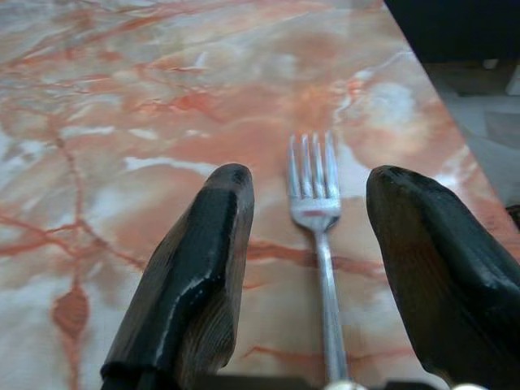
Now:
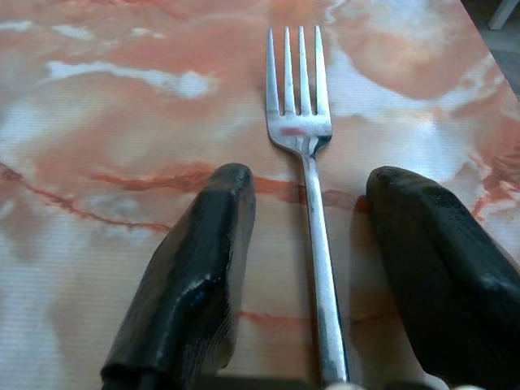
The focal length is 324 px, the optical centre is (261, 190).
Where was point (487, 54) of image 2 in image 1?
[464, 146]
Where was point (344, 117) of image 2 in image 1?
[349, 198]
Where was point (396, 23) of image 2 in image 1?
[389, 122]
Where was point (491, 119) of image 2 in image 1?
[466, 199]
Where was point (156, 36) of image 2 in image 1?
[203, 136]
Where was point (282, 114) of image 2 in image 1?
[301, 198]
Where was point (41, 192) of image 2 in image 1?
[121, 256]
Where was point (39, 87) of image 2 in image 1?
[118, 176]
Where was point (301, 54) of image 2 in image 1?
[313, 150]
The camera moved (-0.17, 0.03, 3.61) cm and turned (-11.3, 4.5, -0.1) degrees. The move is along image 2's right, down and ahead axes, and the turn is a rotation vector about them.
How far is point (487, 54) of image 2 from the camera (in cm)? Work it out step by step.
Match in image 1: (464, 146)
Lens distortion: small
Without the rotation = (464, 146) rotated by (11.3, -4.5, 0.1) degrees = (439, 82)
Disparity in x = 439 - 487 = -48 px
Pixels from centre = 439 - 261 = 178 px
Depth = (focal length × move right - pixels from centre × move ahead) / disparity = (324 × (-0.17) - 178 × 3.61) / (-48) = (-55.08 - 642.58) / (-48) = -697.66 / (-48) = 14.5 cm
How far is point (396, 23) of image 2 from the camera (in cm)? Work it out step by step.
Match in image 1: (389, 122)
Lens distortion: small
Without the rotation = (389, 122) rotated by (11.3, -4.5, 0.1) degrees = (368, 55)
Disparity in y = 55 - 23 = 32 px
Pixels from centre = 55 - 190 = -135 px
Depth = (focal length × move down - pixels from centre × move ahead) / disparity = (324 × 0.03 - (-135) × 3.61) / 32 = (9.72 - (-487.35)) / 32 = 497.07 / 32 = 15.5 cm
